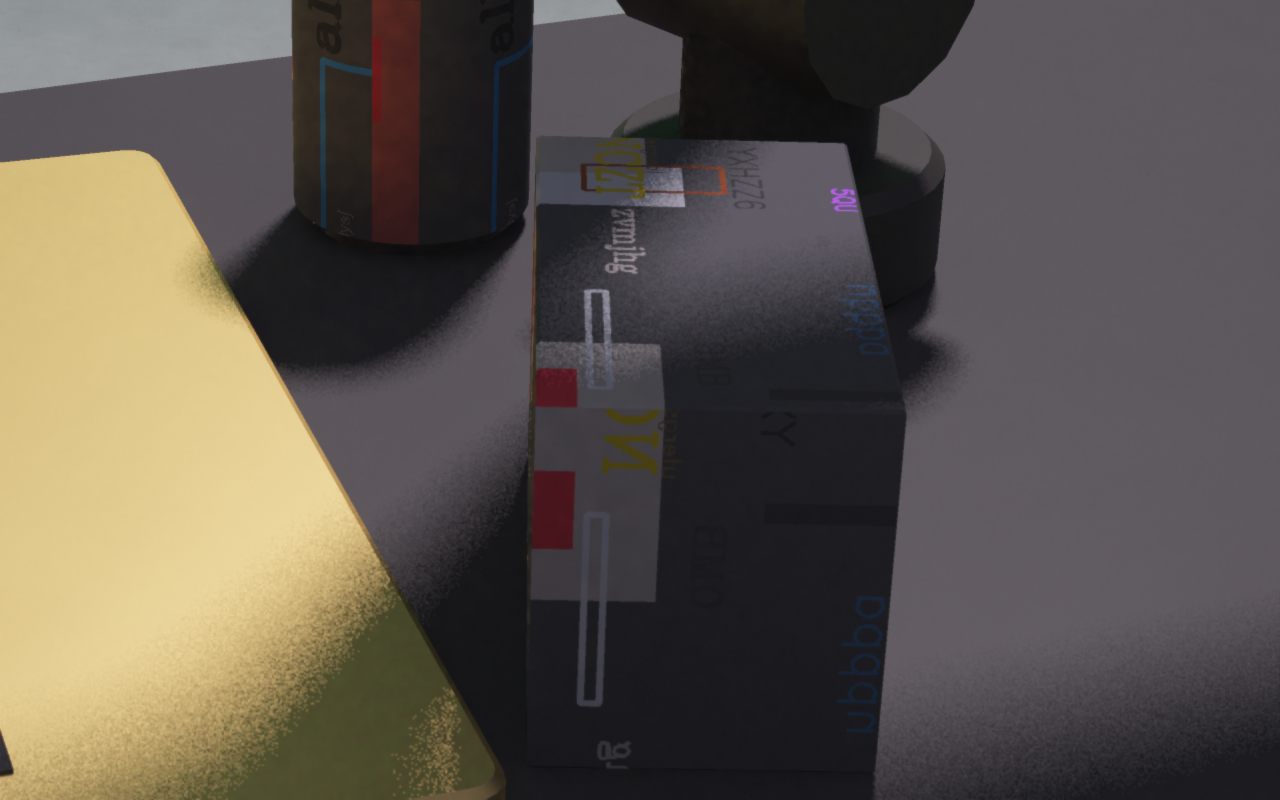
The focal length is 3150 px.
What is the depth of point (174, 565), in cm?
67.2
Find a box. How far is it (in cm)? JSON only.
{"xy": [707, 459], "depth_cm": 59.8}
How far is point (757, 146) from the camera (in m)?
0.71
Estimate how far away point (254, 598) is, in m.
0.66
